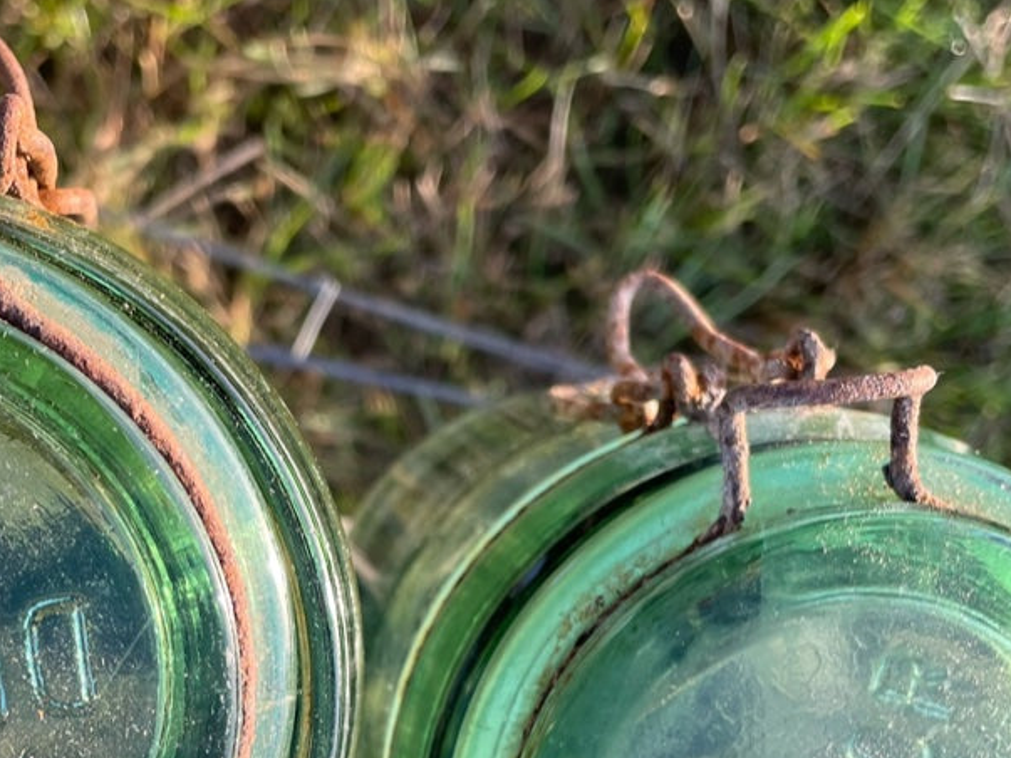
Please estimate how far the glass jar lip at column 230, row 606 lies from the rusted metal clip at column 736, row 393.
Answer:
0.061 m or so.
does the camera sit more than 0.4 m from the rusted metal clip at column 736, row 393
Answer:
No.
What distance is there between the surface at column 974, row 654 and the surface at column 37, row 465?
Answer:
Somewhere around 0.103 m.
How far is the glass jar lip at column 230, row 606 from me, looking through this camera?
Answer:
I'd estimate 0.234 m.
